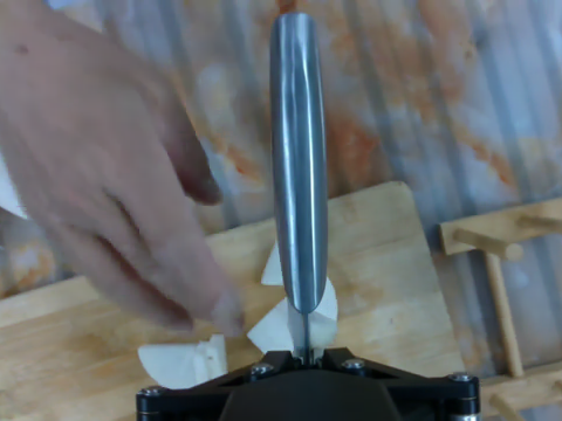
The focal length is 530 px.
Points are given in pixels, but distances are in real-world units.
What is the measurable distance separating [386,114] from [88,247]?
0.21m

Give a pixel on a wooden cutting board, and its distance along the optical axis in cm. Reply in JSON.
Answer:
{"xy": [384, 263], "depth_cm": 34.4}

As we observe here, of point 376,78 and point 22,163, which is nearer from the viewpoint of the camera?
point 22,163

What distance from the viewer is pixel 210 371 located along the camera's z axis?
32.4 centimetres

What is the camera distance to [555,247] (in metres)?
0.35

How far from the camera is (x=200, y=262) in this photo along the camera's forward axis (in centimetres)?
22.1

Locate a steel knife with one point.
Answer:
[299, 176]

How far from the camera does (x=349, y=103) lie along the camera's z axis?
360mm

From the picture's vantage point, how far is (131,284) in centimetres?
25.0

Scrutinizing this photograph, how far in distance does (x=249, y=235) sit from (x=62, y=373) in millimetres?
153

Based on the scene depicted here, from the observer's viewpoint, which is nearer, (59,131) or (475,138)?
(59,131)

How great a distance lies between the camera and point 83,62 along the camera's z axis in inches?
8.17

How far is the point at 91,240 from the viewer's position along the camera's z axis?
239mm

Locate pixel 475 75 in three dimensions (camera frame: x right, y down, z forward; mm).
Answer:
(132, -92, 354)

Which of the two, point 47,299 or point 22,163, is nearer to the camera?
point 22,163

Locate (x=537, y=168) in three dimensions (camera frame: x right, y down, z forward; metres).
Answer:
(0.175, -0.028, 0.353)

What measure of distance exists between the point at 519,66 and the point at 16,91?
0.994 feet

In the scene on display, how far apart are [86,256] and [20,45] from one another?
0.300ft

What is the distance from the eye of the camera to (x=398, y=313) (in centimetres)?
34.4
